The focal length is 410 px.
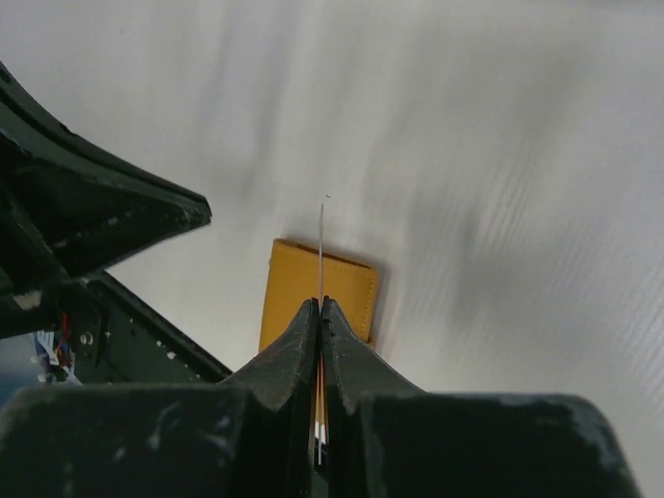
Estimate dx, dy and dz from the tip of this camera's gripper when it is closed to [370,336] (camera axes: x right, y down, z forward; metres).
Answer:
(0.027, 0.030, 0.093)

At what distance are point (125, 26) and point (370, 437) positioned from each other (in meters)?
0.41

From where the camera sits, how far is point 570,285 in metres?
0.18

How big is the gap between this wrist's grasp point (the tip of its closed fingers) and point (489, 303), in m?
0.10

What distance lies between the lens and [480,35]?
19.2 cm

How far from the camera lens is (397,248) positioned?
22.8cm

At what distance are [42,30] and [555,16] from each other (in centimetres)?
49.1

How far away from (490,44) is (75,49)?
0.40 metres

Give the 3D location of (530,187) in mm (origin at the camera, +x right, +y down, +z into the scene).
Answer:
(93, -30, 188)

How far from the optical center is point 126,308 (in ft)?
1.26

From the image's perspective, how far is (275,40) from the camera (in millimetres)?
259

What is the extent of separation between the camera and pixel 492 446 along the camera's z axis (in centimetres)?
3.1

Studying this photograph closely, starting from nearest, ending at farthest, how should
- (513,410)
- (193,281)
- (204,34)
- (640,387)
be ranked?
(513,410)
(640,387)
(204,34)
(193,281)

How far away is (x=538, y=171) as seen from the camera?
0.609 ft

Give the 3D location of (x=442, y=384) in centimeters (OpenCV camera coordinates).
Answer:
(6.1, 7.2, 22.2)

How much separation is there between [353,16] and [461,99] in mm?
82

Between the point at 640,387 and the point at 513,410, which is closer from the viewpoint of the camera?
the point at 513,410

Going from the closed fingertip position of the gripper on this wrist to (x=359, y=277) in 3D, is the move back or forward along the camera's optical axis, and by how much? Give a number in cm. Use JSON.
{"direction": "forward", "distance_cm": 8.2}

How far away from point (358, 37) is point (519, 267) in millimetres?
152

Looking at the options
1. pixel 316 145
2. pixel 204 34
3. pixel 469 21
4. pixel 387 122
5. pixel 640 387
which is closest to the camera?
pixel 640 387

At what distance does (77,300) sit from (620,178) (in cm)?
46.8

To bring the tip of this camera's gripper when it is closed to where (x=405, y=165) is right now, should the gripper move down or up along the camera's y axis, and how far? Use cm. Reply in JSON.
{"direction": "up", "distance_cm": 6.7}

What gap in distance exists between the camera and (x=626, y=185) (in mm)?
168

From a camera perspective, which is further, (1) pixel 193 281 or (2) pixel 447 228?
(1) pixel 193 281

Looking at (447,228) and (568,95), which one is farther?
(447,228)

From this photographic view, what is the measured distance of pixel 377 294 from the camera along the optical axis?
237 millimetres

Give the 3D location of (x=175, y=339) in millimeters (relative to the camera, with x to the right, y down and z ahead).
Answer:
(-136, 76, 353)
